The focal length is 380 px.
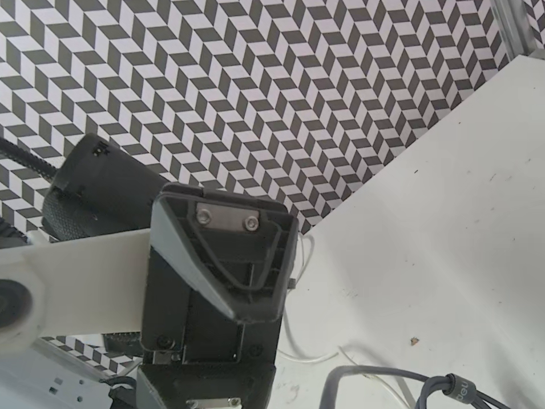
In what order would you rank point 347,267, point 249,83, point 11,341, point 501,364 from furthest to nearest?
point 249,83 → point 347,267 → point 501,364 → point 11,341

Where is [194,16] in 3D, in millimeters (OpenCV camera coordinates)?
(-108, -247, 579)

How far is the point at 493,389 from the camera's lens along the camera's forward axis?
1.015 feet

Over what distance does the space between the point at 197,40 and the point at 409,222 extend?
0.39 m

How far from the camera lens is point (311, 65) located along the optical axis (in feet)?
2.06

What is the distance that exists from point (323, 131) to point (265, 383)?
552 mm

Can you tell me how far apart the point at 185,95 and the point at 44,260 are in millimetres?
494

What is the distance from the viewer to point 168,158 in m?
0.66

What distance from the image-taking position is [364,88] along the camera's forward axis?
0.66 meters

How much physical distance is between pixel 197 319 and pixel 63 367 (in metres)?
0.37

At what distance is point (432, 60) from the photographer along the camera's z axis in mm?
653

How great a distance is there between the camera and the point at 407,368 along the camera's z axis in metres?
0.37

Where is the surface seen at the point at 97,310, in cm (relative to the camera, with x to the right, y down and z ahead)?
(-7.7, 4.4, 17.0)

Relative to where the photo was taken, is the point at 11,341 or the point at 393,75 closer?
the point at 11,341

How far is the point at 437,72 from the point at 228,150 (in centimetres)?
37.8

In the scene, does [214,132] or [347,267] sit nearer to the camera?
[347,267]

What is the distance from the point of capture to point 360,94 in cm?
65.8

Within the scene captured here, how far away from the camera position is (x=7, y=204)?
0.64 metres

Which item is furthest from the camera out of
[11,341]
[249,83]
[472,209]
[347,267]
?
[249,83]

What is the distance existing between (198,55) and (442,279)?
0.45 m

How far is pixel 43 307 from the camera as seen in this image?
0.16 meters

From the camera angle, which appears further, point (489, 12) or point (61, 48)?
point (489, 12)

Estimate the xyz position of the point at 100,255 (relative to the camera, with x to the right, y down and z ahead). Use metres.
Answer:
(-0.073, 0.021, 0.169)
